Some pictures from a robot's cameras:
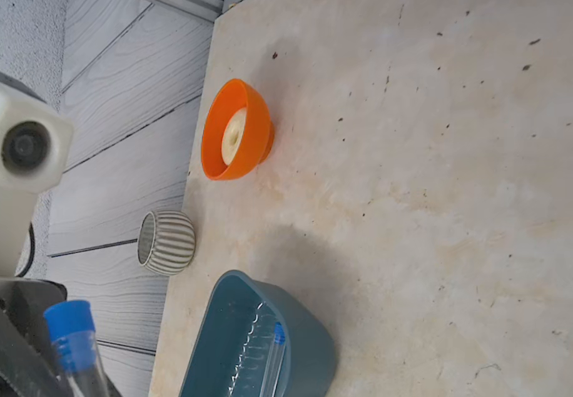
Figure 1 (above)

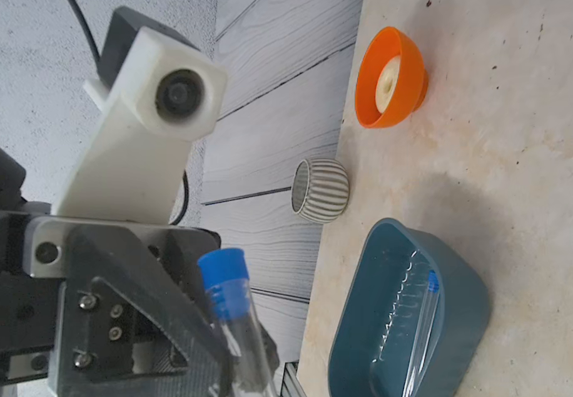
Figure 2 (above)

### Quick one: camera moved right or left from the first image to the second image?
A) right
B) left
B

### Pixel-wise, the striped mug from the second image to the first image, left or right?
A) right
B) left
B

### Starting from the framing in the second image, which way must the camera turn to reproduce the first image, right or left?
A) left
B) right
B

